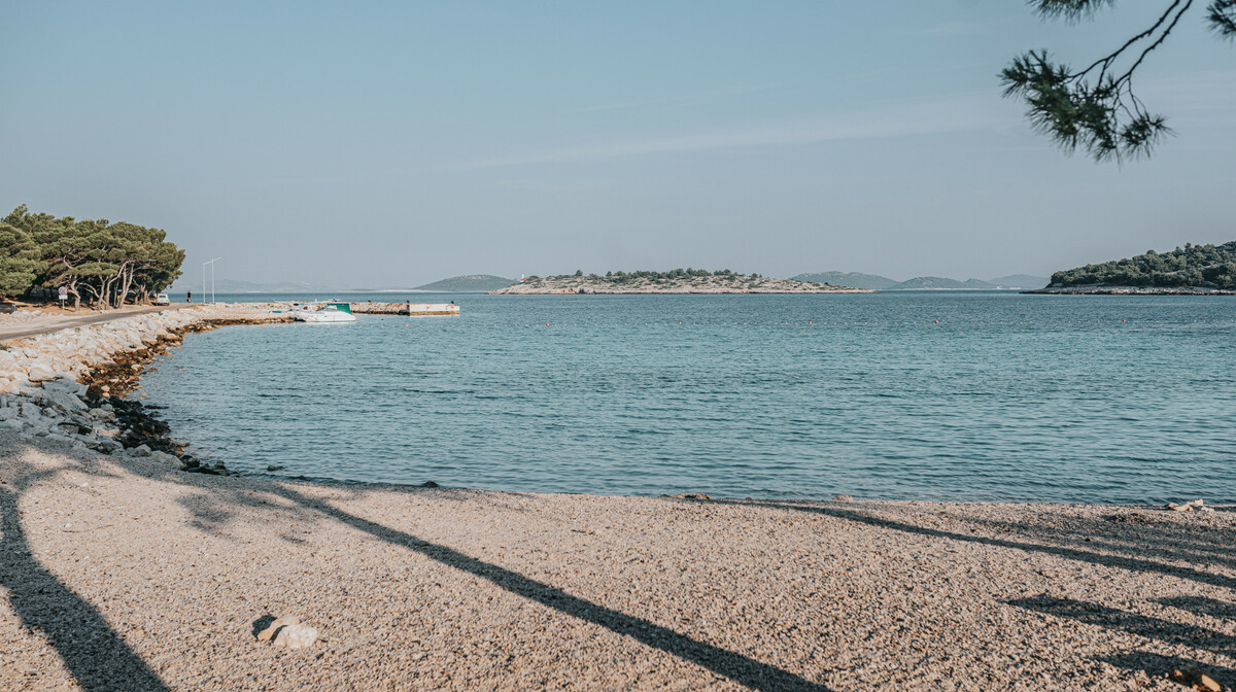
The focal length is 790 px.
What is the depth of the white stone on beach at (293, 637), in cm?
597.3
